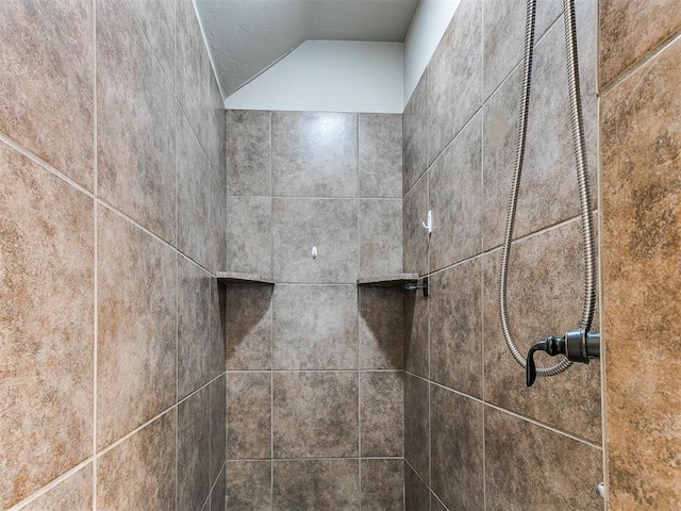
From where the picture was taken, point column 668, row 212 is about 0.89 m away.
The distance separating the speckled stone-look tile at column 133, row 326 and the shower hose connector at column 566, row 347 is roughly 0.80 m.
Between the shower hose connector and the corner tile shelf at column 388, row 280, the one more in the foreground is the shower hose connector.
